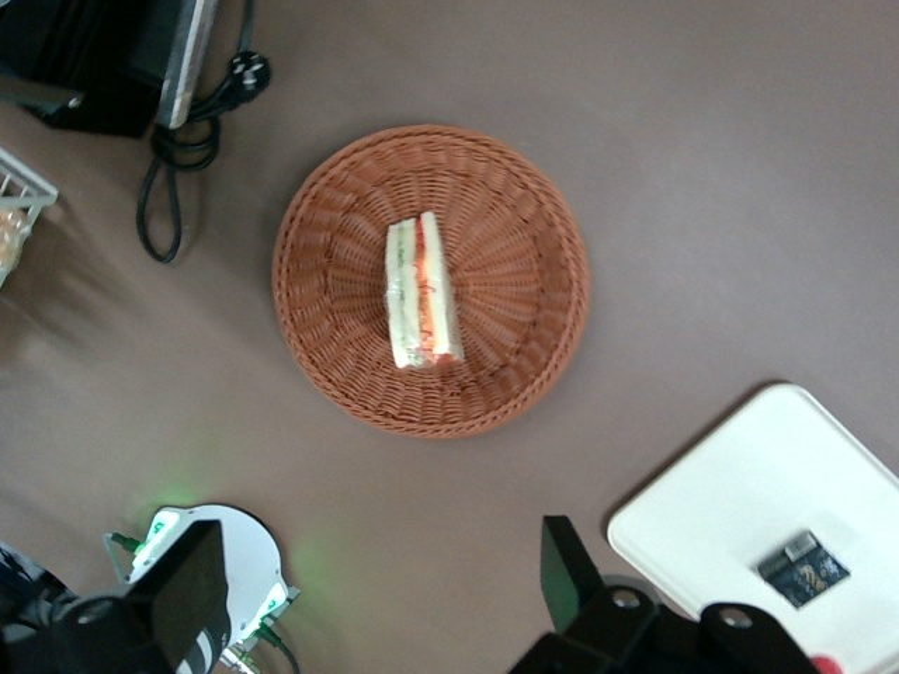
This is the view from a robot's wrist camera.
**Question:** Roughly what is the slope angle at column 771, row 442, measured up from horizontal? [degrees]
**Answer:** 1

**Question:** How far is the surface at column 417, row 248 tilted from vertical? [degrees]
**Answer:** 41

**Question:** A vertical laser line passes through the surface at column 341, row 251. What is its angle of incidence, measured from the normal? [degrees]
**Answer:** 3

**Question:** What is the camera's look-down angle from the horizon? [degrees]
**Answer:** 73

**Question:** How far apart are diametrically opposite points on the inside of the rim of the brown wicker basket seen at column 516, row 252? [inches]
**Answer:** 10.8

